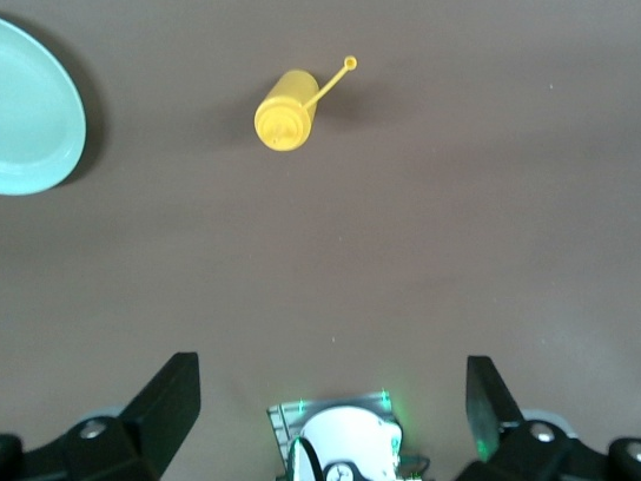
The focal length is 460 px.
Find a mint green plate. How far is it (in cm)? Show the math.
Pixel: (35, 110)
Edges: (36, 41), (36, 191)
Size in the image = 191 - 41 = 150 px
Real size ~ 16.9 cm
Depth = focal length * real size / size in the image = 460 * 16.9 / 150 = 51.8 cm
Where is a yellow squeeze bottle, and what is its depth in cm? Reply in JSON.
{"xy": [284, 118], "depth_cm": 37.4}
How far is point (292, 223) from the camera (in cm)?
58.4
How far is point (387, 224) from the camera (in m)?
0.590
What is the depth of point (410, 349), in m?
0.685
